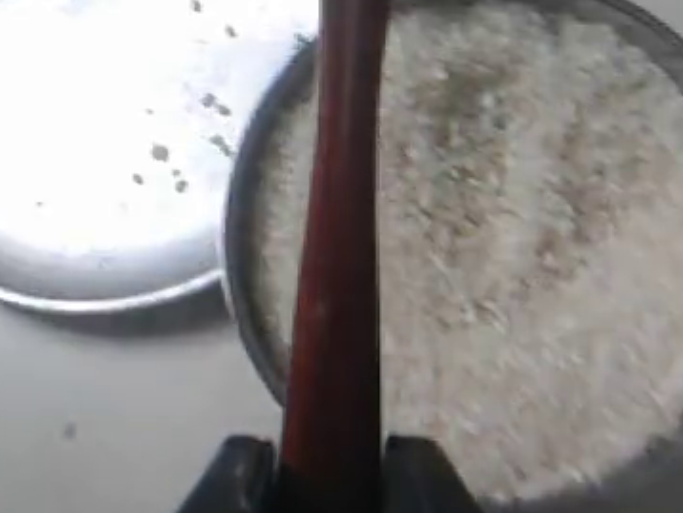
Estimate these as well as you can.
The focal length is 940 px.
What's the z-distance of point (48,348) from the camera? 0.318 m
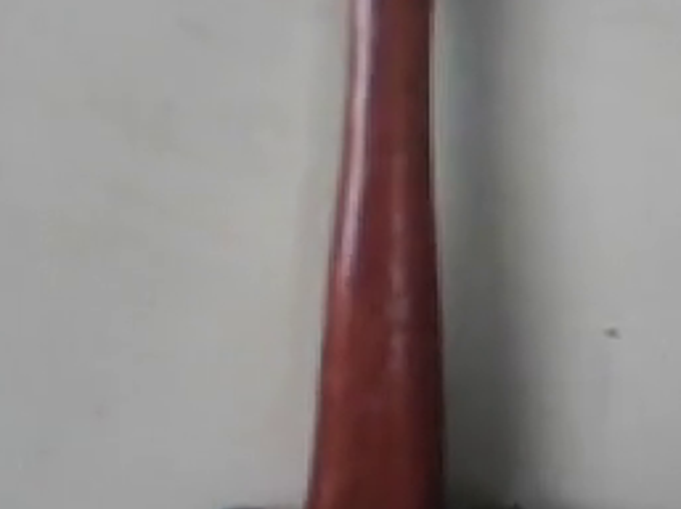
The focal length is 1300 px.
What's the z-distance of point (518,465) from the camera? 0.127 m
